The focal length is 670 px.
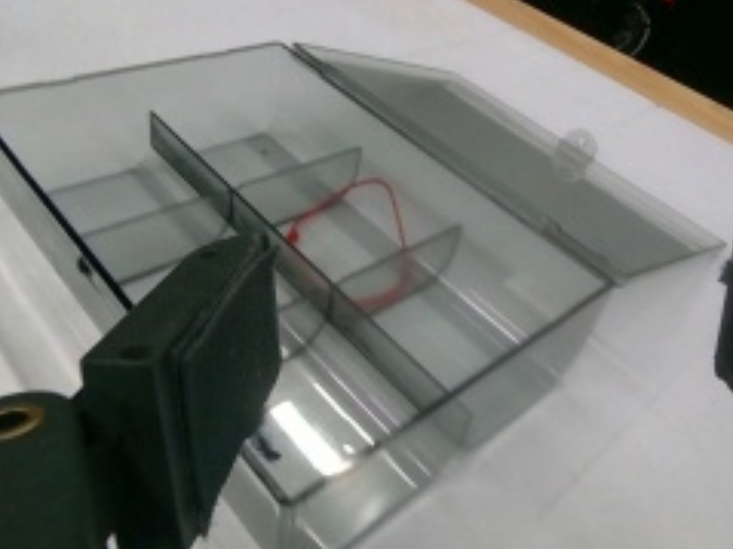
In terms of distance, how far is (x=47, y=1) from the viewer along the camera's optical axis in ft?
1.280

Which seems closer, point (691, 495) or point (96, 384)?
point (96, 384)

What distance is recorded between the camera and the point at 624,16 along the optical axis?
5.879 ft

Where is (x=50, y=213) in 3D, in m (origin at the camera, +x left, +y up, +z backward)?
(0.086, 0.017, -0.194)

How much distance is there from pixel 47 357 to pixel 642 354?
0.200 metres

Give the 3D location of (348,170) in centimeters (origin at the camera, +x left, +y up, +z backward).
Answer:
(0.7, 4.3, -27.7)

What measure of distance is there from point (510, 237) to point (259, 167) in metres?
0.124

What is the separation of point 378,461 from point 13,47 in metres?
0.304

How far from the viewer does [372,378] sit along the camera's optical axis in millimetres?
212

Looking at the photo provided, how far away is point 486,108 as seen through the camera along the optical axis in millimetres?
360

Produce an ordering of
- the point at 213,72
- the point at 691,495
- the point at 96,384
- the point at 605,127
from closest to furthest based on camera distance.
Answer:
the point at 96,384 < the point at 691,495 < the point at 213,72 < the point at 605,127

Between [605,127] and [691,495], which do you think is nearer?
[691,495]

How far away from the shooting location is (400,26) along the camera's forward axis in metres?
0.438

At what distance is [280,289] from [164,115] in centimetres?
9.5

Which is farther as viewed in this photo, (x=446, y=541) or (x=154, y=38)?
(x=154, y=38)

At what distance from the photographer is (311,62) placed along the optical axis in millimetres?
281

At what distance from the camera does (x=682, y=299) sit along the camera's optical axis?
0.877ft

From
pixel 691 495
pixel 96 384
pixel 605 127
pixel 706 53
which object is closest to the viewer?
pixel 96 384

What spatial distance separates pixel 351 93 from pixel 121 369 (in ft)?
0.714

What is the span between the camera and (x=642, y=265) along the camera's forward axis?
0.916 feet

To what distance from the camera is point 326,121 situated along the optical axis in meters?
0.287

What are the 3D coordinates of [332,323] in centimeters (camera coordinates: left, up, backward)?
(1.0, -1.6, -22.1)

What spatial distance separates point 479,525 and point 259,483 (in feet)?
0.242
